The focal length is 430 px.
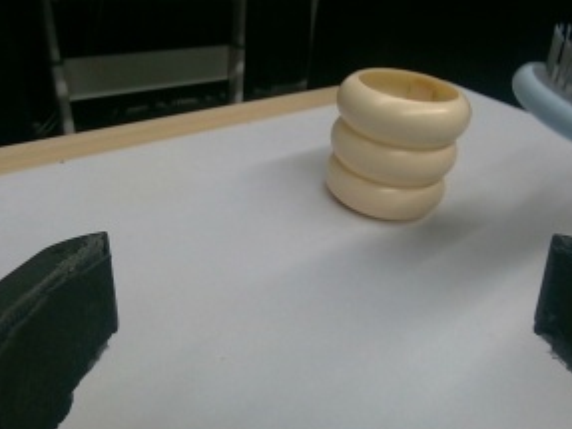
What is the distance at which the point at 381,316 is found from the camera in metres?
0.27

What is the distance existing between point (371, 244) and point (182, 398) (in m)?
0.18

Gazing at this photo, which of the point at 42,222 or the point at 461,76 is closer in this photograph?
the point at 42,222

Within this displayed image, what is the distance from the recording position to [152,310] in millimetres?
254

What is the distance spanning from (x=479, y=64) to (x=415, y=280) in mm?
1335

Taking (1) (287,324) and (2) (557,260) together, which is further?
(1) (287,324)

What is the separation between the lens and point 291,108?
0.60 m

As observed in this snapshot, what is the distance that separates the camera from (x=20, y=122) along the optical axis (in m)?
1.32

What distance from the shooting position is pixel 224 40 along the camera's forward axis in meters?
1.87

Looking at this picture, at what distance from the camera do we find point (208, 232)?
0.32 m

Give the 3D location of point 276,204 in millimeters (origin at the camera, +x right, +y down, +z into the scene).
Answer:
(-8, -8, 358)

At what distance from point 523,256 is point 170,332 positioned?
270 millimetres

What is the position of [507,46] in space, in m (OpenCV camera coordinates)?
(0.679, -0.513, 1.322)

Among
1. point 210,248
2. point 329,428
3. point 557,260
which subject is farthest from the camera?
point 210,248

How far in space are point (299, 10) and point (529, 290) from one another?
7.717 feet

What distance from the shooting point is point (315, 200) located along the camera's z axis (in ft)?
1.21

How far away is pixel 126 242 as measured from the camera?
30.0cm

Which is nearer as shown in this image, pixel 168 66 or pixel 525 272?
pixel 525 272

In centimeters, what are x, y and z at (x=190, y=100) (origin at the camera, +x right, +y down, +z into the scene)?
(-47.9, -56.9, 217.8)

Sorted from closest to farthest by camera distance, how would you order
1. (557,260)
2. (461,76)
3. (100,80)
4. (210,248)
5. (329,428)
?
(557,260) → (329,428) → (210,248) → (461,76) → (100,80)

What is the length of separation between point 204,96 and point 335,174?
197.7cm

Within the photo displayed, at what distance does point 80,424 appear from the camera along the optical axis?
19.5 cm

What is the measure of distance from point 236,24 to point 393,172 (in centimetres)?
166.8
